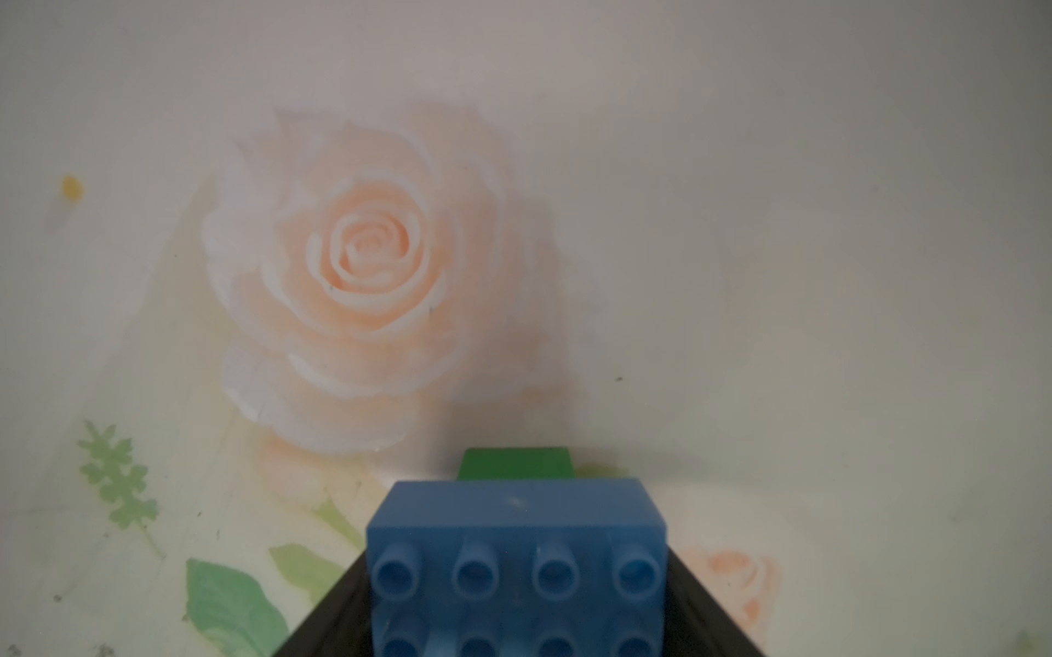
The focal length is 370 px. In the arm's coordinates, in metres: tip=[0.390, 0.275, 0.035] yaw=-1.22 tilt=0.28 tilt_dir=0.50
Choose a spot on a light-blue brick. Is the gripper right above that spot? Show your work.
Light-blue brick: at (516, 546)
Where the gripper would land: (518, 553)
Error right in the picture ≈ 0.000 m
Error up in the picture ≈ 0.016 m
Picture right, in the arm's axes = (cos(yaw), sin(yaw)) = (cos(-1.22), sin(-1.22)) = (0.344, -0.939)
Picture up, in the arm's axes = (-sin(yaw), cos(yaw)) = (0.939, 0.344)
Move = error right × picture right + error up × picture up = 0.000 × (0.344, -0.939) + 0.016 × (0.939, 0.344) = (0.015, 0.006) m
New position = tip + move = (0.390, 0.275) + (0.015, 0.006) = (0.405, 0.281) m
Distance to move = √(0.015² + 0.006²) = 0.016 m
Lined up (within 0.02 m)? 0.016 < 0.02, so yes
